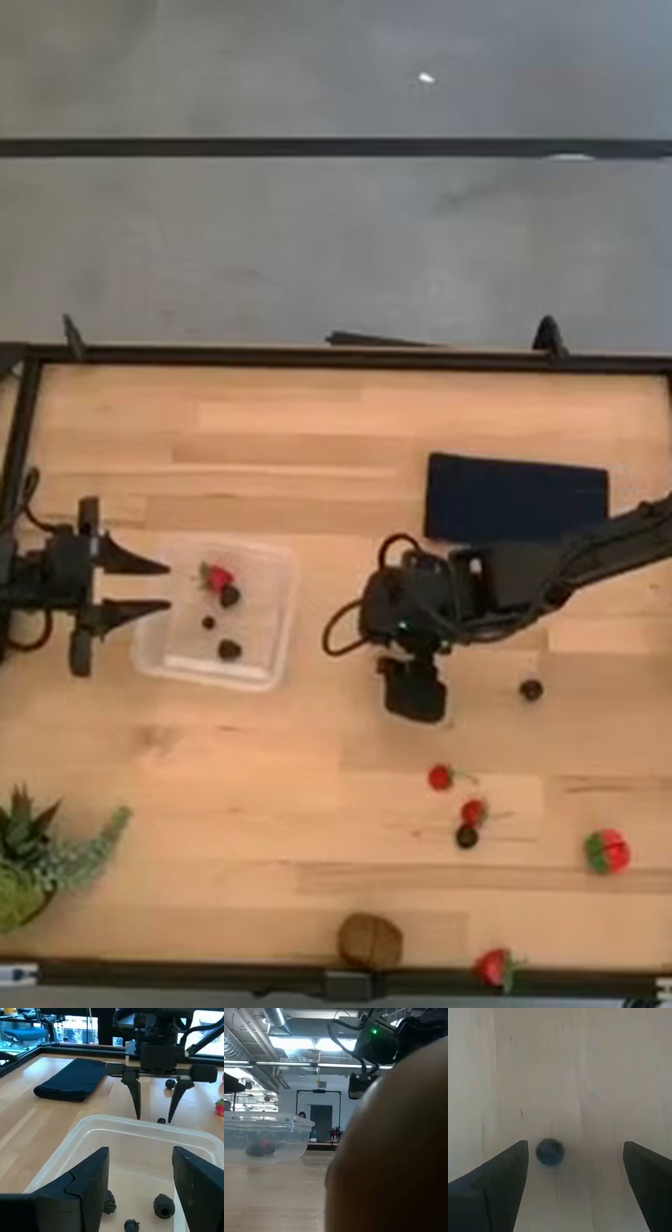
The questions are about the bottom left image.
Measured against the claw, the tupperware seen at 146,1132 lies right.
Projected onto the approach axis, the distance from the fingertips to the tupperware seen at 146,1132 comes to 12.7cm.
